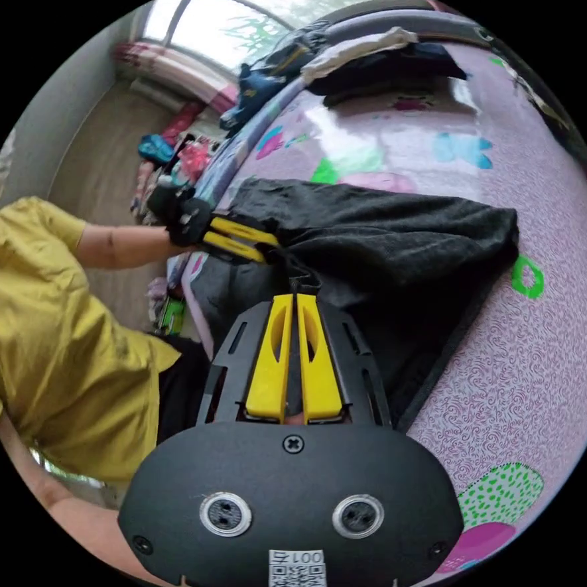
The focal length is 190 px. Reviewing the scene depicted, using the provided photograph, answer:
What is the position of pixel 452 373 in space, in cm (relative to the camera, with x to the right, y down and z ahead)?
(13.1, 6.4, 11.2)

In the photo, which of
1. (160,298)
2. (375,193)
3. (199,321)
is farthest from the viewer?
(160,298)

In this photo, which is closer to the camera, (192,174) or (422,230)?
(422,230)

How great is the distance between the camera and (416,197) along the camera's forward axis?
6.29 inches

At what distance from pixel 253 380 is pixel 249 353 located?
0.044ft

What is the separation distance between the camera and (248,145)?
0.59m

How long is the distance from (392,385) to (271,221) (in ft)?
0.88

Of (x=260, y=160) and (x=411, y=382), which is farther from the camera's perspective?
(x=260, y=160)

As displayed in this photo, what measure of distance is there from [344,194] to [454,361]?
237mm

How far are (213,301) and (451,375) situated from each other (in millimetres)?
444

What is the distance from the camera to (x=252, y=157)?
1.875 feet

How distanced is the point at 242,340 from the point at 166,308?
2754 millimetres

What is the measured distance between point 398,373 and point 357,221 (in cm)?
17.2

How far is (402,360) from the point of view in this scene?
14.4 centimetres

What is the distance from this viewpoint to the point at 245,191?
463 millimetres

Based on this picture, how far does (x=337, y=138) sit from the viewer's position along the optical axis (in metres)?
0.29

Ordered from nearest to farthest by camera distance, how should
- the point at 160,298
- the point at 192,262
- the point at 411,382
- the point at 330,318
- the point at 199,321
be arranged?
the point at 330,318
the point at 411,382
the point at 199,321
the point at 192,262
the point at 160,298

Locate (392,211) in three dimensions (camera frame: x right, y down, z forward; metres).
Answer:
(0.109, -0.091, 0.179)

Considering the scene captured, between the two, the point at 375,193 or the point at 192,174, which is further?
the point at 192,174

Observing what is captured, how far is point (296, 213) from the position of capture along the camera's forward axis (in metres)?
0.29

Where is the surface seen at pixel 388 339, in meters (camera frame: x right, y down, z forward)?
(0.088, 0.042, 0.158)

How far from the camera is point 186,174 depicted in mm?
1167

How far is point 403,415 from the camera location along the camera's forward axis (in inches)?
4.94
